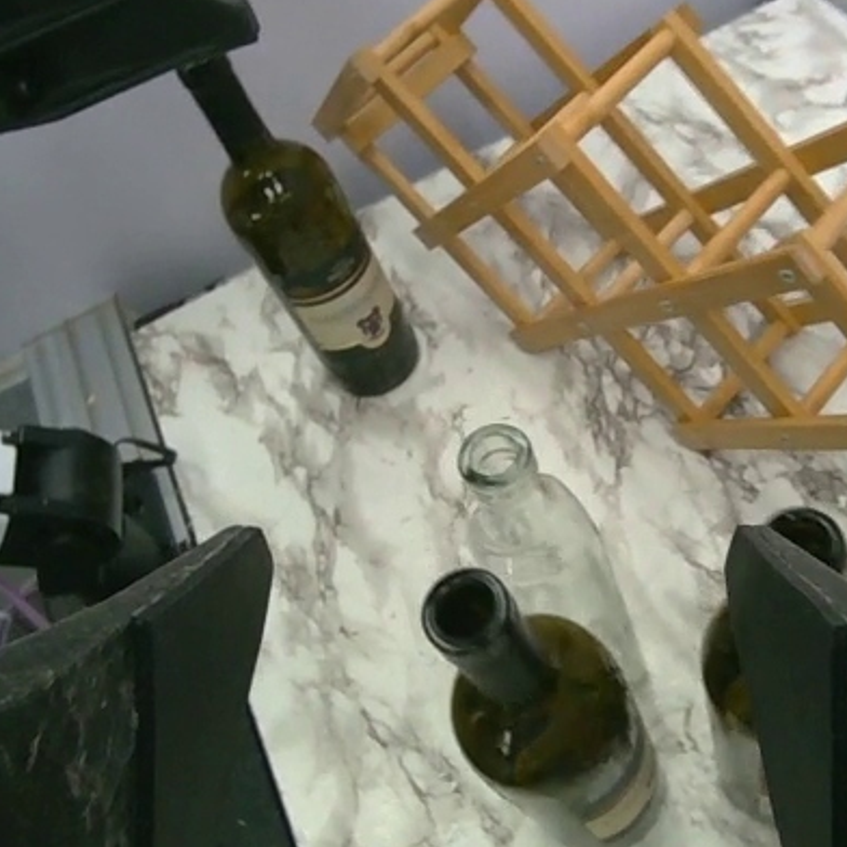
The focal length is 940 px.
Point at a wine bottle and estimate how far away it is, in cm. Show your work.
Pixel: (290, 219)
Edges: (250, 252), (343, 197)
Span in the image = sqrt((343 - 250)**2 + (252 - 197)**2) = 108 px
True span ~ 6.8 cm
Depth = focal length * true span / span in the image = 940 * 6.8 / 108 = 59.2 cm
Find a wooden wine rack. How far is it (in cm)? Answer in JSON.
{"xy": [817, 279], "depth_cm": 41.7}
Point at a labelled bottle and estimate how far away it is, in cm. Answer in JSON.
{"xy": [742, 787], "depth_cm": 50.8}
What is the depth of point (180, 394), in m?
0.77
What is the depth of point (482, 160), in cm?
84.9
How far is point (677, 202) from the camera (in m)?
0.64
